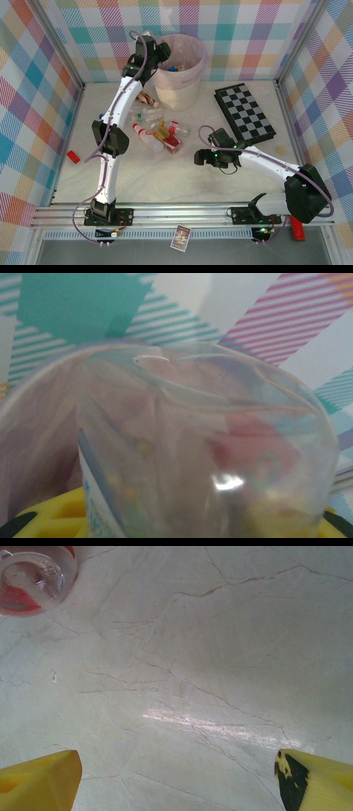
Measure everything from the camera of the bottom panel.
fingertips → the red label at pixel [18, 598] - 0.153 m.
